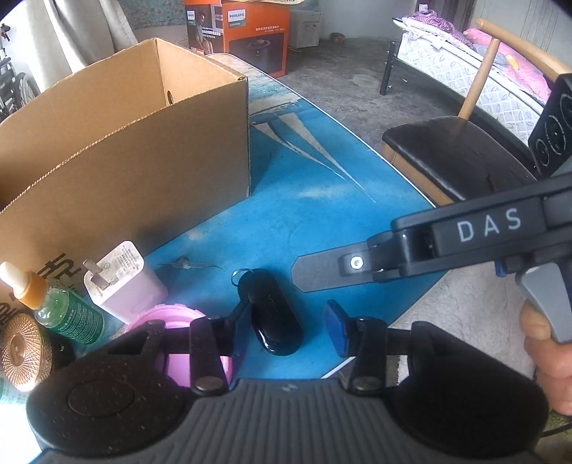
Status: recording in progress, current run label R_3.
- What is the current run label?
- R_3
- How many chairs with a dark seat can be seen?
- There is one chair with a dark seat.
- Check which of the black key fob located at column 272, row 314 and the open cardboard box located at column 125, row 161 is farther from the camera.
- The black key fob
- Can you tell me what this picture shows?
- A black gripper and a hand holding a grey rod are over a blue table with a large brown box, a small black teardrop-shaped object, a white plug-like item and a round pink object on it.
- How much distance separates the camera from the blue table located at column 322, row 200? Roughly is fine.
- About 0.25 m
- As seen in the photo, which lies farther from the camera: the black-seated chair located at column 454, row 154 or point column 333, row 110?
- Point column 333, row 110
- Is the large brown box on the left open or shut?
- Open at the top
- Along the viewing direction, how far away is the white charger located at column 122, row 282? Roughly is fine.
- About 0.14 m
